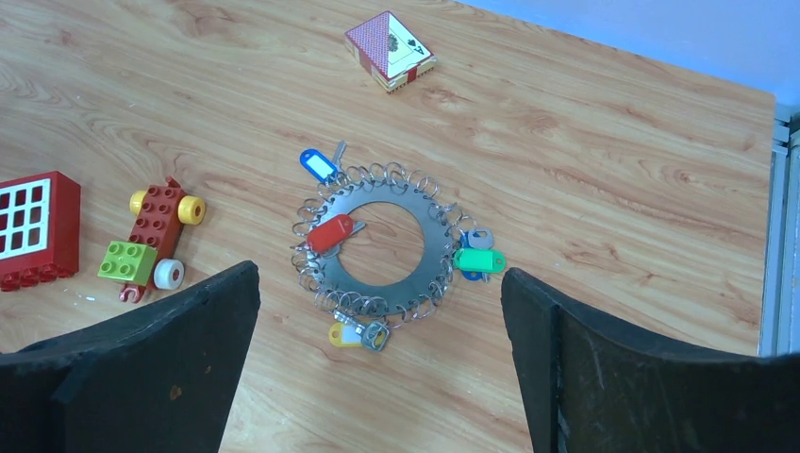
**Question:** Seen from the reverse side of a transparent slide of this photo, which side of the white grid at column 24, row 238 is the key at column 374, row 330 on: right or left?
**Answer:** left

**Question:** If the key at column 374, row 330 slid into the white grid, which way would the white grid get knocked from the camera's view, right or left?
**Answer:** left

**Question:** If pixels are streamed from the bottom row upward, does the key at column 374, row 330 arrive before the white grid?
**Answer:** yes

